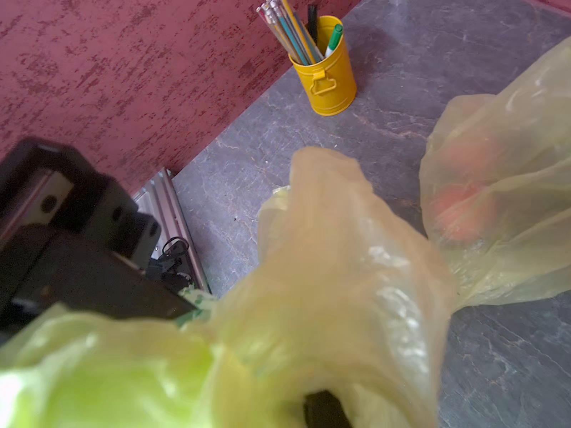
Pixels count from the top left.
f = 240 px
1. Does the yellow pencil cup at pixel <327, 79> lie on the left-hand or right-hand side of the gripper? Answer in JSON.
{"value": "right"}
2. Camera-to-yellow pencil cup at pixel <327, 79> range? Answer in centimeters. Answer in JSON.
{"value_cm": 38.6}
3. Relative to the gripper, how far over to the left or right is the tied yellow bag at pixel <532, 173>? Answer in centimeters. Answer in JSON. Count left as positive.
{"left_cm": -18.5}
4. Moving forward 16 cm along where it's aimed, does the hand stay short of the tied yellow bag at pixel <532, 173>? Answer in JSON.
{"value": false}
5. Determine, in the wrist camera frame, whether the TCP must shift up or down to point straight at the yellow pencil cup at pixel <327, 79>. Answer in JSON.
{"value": "up"}
